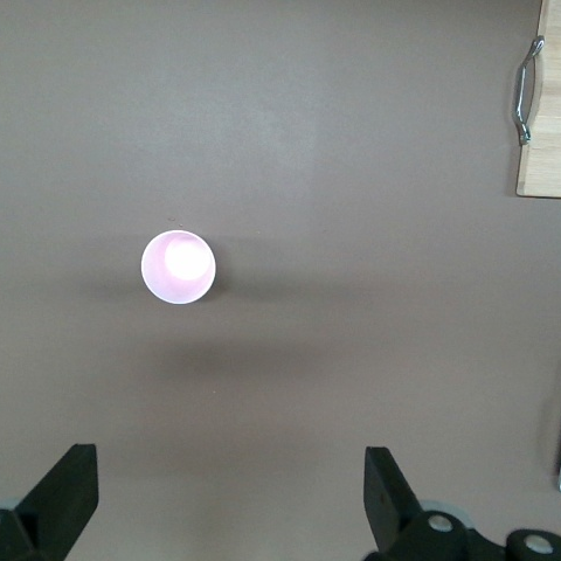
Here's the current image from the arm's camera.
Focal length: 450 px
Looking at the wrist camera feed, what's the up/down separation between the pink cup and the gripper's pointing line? 5.0 centimeters up
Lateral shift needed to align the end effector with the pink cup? 8.9 centimeters left
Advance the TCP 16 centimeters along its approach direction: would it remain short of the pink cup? Yes
